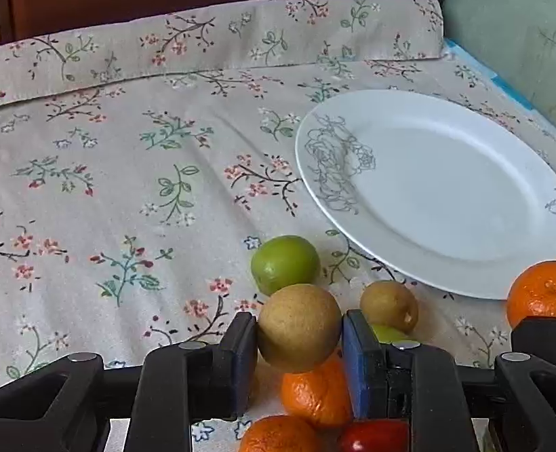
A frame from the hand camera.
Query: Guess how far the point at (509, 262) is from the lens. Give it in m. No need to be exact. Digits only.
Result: 0.28
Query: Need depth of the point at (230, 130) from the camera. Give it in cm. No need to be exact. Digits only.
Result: 33
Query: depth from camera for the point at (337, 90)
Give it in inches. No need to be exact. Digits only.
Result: 15
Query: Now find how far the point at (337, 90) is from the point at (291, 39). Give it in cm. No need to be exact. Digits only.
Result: 6
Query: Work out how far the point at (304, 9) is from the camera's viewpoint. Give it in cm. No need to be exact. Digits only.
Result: 40
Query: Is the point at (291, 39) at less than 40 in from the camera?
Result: yes
